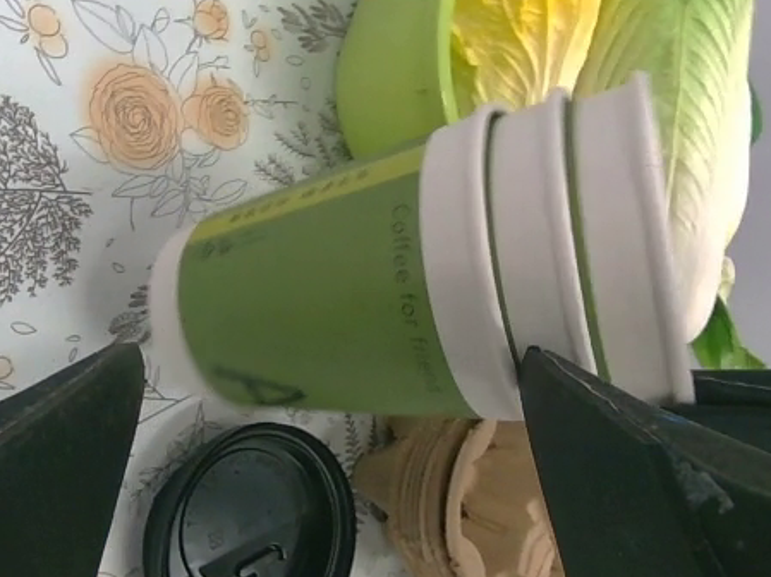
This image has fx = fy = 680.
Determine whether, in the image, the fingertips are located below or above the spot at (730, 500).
The fingertips appear above the spot at (730, 500) in the image.

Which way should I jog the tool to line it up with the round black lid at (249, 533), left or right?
Left, judging by the image.

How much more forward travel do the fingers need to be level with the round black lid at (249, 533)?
1.5 cm from the fingertips.

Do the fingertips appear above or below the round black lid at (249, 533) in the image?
The fingertips appear above the round black lid at (249, 533) in the image.

